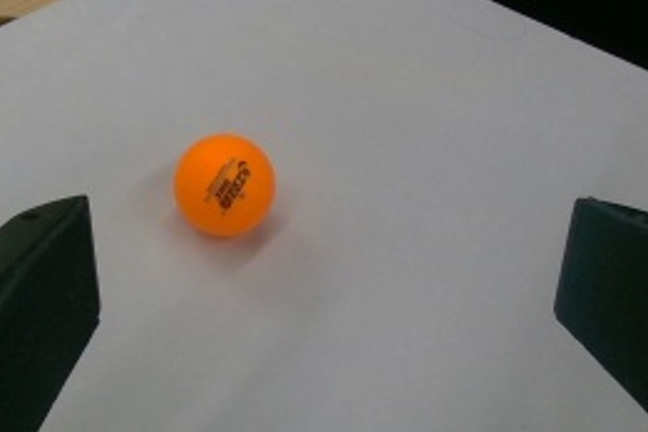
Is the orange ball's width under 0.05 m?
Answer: yes
